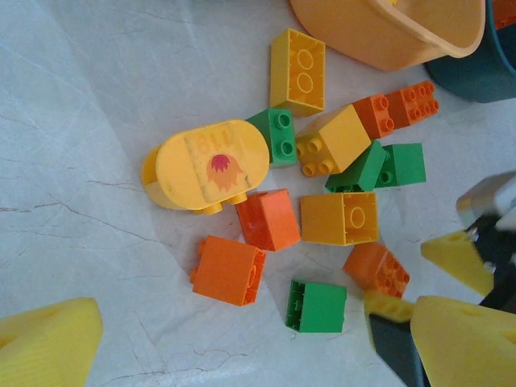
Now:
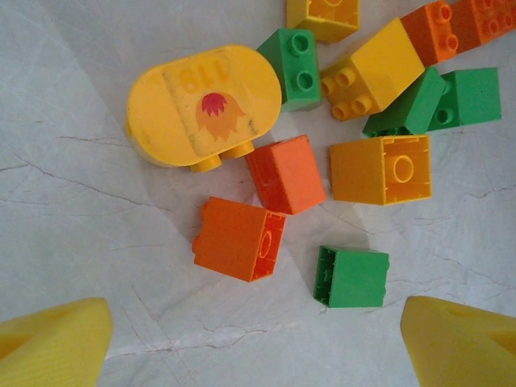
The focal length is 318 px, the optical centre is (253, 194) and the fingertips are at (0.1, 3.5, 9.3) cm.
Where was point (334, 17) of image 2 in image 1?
[306, 100]
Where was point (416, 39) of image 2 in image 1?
[364, 120]
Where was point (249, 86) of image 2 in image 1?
[246, 151]
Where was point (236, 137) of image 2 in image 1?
[235, 189]
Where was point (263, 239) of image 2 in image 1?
[250, 271]
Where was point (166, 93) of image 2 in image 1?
[186, 152]
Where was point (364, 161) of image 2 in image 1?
[329, 210]
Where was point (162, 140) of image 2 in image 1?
[181, 189]
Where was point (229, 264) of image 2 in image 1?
[223, 291]
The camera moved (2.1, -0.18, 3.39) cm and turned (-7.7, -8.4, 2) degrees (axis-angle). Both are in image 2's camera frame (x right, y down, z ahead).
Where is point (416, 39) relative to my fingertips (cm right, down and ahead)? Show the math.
In image 1: (364, 120)
Lens distortion: small, but the point shifts too little to triangulate reliably
Estimated depth ≈ 17.9 cm
Right of the camera ≈ 9.3 cm
Down from the camera ≈ -8.9 cm
Offset = (right, down, depth) - fingertips = (9.3, -8.9, 17.9) - (0.1, 3.5, 9.3) = (9.2, -12.4, 8.6) cm
Is that point where the fingertips would close? no
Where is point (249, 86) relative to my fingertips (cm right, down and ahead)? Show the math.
In image 1: (246, 151)
Lens distortion: small
Corrected for the turn = (246, 151) rotated by (7.7, 8.4, -2) degrees = (291, 105)
Disparity in x = 291 - 249 = 42 px
Pixels from centre = 291 - 253 = 38 px
Depth = (focal length × move right - pixels from centre × move ahead) / disparity = (318 × 2.1 - 38 × 3.39) / 42 = (667.8 - 128.82) / 42 = 538.98 / 42 = 12.8 cm
Right of the camera = (x - centre x) × depth / focal length = (249 - 253) × 12.8 / 318 = -0.2 cm
Down from the camera = (y - centre y) × depth / focal length = (86 - 194) × 12.8 / 318 = -4.3 cm
Offset = (right, down, depth) - fingertips = (-0.2, -4.3, 12.8) - (0.1, 3.5, 9.3) = (-0.3, -7.8, 3.5) cm
Is that point where the fingertips would close? no
